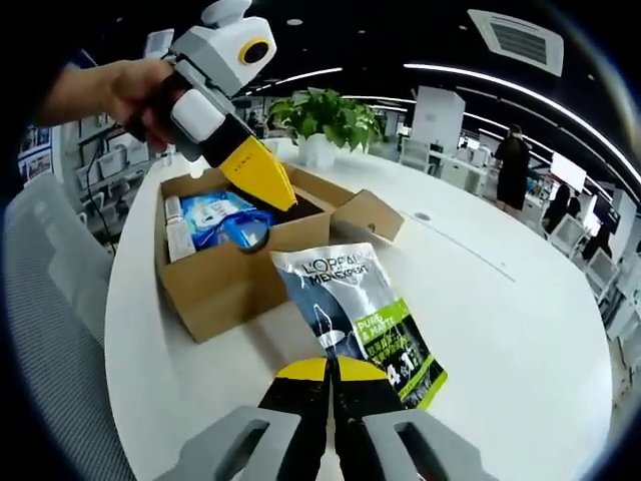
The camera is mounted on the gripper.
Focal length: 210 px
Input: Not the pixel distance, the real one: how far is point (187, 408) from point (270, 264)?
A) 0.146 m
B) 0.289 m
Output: A)
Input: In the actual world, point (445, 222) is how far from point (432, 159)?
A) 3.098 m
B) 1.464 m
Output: A)
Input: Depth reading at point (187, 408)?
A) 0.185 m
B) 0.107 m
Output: B)
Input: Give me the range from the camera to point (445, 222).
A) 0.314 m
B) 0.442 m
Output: B)
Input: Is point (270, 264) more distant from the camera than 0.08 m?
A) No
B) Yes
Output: B)
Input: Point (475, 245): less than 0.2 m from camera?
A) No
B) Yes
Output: A)
